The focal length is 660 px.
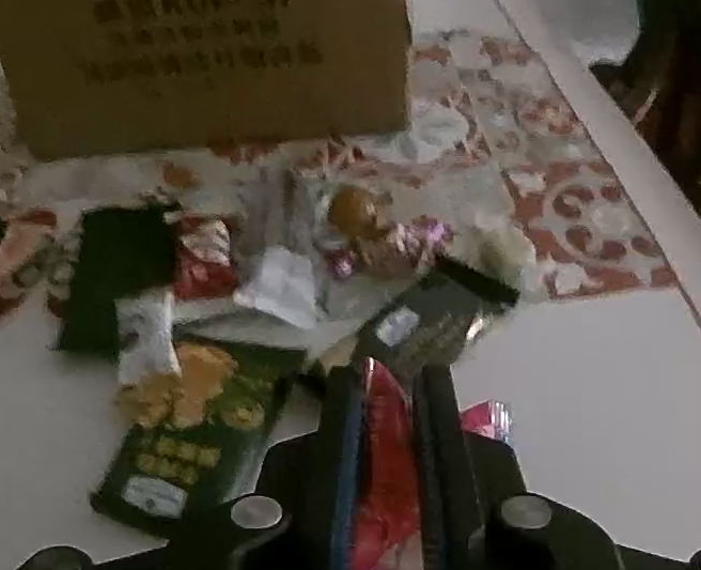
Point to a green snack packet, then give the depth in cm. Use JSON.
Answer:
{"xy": [195, 421], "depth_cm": 21.8}

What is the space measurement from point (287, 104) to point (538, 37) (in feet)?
0.733

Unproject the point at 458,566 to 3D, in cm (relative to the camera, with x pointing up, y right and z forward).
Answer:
(-3.5, 1.3, 7.6)

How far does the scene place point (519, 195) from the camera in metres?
0.320

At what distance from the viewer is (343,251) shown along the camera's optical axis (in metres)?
0.291

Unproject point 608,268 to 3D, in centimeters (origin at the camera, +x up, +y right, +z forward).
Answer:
(0.5, 11.4, 27.8)

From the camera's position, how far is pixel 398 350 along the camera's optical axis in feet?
0.787

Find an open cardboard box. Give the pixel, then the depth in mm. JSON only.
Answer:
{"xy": [206, 4], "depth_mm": 302}

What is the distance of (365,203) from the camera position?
0.299 metres

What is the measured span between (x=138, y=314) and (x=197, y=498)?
0.083 metres

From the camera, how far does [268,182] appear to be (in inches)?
12.32

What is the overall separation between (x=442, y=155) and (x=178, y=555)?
0.302 metres

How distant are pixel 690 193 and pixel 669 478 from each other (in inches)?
14.01

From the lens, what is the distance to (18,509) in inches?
8.06

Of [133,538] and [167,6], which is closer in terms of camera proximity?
[133,538]

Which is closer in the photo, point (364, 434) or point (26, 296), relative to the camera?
point (364, 434)

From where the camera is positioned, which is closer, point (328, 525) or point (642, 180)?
point (328, 525)

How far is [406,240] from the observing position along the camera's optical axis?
10.70 inches

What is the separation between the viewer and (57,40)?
310 mm

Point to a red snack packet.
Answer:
[391,486]
